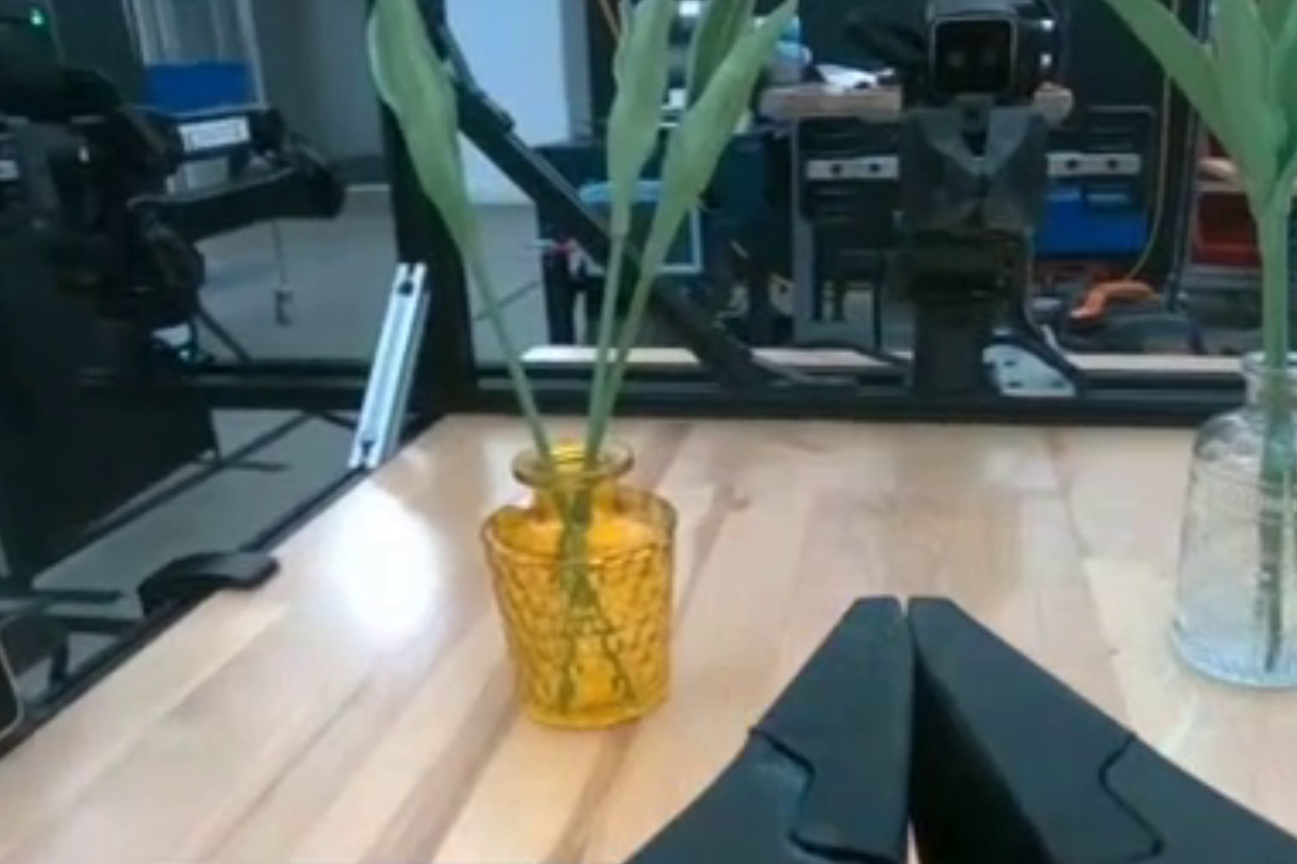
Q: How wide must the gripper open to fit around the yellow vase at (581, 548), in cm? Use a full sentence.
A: A grasp on the yellow vase at (581, 548) requires a jaw opening of about 6.4 cm.
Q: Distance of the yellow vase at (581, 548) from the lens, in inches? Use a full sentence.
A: From where the picture was taken, the yellow vase at (581, 548) is about 15.8 in away.
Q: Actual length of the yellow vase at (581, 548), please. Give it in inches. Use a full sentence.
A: In real life, the yellow vase at (581, 548) is about 4.1 in long.
